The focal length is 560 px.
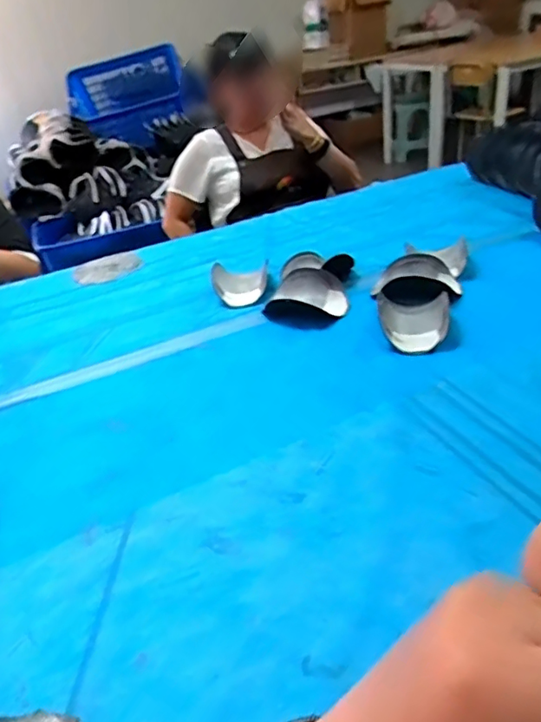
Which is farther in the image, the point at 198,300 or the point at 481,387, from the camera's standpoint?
the point at 198,300

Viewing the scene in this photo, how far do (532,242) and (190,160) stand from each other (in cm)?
105.8

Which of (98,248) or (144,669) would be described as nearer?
(144,669)

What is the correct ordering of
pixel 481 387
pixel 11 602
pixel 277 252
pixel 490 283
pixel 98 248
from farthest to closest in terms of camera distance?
pixel 98 248 > pixel 277 252 > pixel 490 283 > pixel 481 387 > pixel 11 602

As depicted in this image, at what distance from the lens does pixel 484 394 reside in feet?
2.260

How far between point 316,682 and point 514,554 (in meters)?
0.204

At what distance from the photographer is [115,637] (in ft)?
1.516

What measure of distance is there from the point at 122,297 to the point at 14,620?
0.680m

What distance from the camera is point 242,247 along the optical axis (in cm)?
118.0

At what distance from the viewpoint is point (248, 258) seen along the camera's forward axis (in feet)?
3.669

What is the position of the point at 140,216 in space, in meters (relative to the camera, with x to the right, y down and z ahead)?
(-0.645, -0.718, 2.769)

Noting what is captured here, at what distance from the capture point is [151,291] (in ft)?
3.528

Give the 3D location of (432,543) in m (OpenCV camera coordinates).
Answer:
(0.148, 0.167, 0.510)

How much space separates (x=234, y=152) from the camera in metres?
1.661

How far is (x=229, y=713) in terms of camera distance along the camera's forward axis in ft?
1.327

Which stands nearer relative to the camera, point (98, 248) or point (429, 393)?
point (429, 393)

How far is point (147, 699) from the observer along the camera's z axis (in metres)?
0.418

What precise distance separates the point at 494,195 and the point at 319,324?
2.506 feet

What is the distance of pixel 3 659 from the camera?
0.459 meters

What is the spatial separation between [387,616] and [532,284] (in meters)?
0.630

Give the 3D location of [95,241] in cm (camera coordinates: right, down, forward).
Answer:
(-86.6, -59.1, 275.8)

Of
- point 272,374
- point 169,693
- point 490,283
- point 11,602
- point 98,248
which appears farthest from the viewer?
point 98,248

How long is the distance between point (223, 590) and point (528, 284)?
0.691 meters
